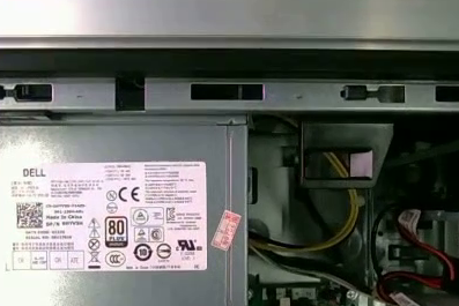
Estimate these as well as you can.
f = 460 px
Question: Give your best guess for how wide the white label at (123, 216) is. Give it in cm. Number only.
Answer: 4.2

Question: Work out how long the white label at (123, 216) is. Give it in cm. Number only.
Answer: 7.7

